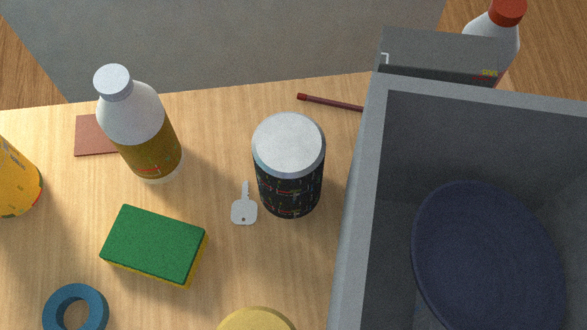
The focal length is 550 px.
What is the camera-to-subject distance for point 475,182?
456 millimetres

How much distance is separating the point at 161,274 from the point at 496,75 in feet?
1.146

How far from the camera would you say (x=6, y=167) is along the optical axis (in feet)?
1.691

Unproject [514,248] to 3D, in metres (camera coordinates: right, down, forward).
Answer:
(0.190, 0.072, 0.469)

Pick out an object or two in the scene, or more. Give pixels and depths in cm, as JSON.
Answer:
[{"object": "sponge", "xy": [154, 246], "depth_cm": 53.4}, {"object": "bowl", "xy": [485, 260], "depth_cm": 46.7}, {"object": "key", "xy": [244, 209], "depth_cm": 57.8}, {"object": "tile", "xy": [91, 137], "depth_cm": 61.2}]

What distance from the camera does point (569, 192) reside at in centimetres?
47.1

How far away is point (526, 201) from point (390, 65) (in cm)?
20.4

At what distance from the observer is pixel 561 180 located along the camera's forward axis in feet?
1.539

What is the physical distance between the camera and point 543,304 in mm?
441

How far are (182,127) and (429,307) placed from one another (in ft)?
1.149

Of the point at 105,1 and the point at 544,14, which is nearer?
the point at 105,1

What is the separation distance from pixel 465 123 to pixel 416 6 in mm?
507

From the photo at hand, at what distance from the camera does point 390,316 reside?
1.752 feet

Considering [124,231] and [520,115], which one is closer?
[520,115]

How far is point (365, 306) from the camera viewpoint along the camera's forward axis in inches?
21.17

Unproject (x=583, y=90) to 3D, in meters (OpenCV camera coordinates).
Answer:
(0.831, -0.215, 1.566)

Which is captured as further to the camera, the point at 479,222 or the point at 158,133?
the point at 158,133

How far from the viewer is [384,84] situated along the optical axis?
15.22 inches
